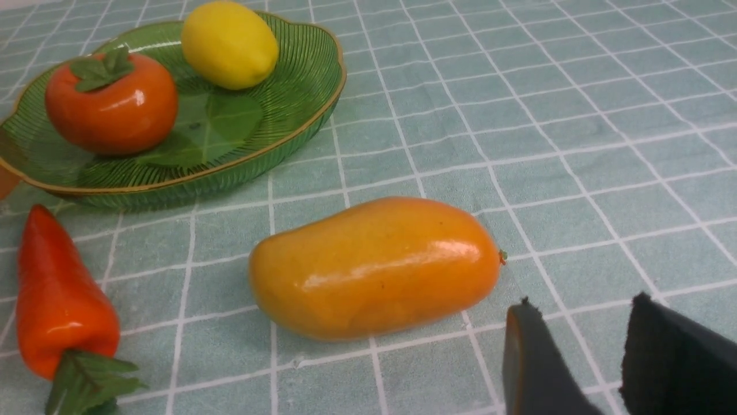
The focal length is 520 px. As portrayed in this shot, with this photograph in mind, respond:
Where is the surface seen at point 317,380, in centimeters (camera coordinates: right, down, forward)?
(-2.8, 7.5, 23.9)

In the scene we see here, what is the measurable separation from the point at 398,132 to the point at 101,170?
21.5 cm

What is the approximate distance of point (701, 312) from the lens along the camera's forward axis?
24.6 cm

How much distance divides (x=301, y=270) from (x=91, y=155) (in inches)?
9.88

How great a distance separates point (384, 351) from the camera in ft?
0.81

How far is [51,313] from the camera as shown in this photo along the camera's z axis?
0.758ft

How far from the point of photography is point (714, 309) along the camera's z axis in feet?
0.81

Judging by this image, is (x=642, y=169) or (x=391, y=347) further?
(x=642, y=169)

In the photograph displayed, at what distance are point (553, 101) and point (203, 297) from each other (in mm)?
283

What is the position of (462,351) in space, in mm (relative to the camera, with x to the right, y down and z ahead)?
(38, 62, 243)

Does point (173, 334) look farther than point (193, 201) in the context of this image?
No

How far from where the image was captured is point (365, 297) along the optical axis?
22.7cm

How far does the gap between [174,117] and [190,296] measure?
16.2cm

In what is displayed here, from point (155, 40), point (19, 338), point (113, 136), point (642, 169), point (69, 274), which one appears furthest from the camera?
point (155, 40)

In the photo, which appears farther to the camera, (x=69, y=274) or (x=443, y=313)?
(x=69, y=274)

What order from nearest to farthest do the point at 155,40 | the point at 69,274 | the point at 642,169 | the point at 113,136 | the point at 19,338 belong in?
the point at 19,338
the point at 69,274
the point at 642,169
the point at 113,136
the point at 155,40

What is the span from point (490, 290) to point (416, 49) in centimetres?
30.2

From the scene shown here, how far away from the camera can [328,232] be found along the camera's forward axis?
0.788ft

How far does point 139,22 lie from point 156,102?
0.30m

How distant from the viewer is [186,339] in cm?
26.4

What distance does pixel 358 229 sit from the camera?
0.24 m

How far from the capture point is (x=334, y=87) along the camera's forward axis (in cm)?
37.8

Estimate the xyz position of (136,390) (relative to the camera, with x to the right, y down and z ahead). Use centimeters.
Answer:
(-11.3, 8.1, 24.4)
